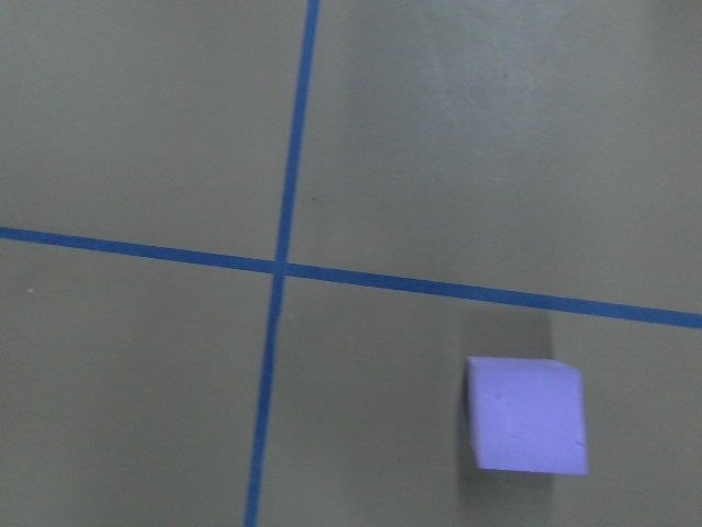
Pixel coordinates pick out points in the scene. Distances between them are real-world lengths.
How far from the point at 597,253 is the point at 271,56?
29.3cm

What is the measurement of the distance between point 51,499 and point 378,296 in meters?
0.306

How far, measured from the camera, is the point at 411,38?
0.396 meters

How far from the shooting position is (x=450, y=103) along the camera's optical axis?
38.8 centimetres

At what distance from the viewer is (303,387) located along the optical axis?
0.383m

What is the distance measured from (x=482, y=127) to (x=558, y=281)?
5.02 inches

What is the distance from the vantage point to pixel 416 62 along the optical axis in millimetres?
394

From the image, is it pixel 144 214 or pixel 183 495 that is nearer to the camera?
pixel 183 495

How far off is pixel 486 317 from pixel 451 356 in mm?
38

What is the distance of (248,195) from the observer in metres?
0.402

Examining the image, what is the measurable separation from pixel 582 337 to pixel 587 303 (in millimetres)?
24

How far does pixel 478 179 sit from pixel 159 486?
0.339 metres

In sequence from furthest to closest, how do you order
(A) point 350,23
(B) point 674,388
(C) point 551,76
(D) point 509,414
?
(A) point 350,23, (C) point 551,76, (B) point 674,388, (D) point 509,414

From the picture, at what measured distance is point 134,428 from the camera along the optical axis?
39.6cm

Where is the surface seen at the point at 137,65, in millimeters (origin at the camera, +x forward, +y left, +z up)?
(424, 179, 165)

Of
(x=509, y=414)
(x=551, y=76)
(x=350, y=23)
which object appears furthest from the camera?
(x=350, y=23)

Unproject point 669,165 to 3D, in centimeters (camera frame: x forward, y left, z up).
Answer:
(36.3, -22.9, 6.9)

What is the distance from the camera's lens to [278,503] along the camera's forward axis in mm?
378

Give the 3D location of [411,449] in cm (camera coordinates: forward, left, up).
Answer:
(36.8, -4.4, -13.7)

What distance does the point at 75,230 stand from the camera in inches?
16.46

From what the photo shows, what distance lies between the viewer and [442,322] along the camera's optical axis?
0.374 m

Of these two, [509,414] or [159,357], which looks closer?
[509,414]
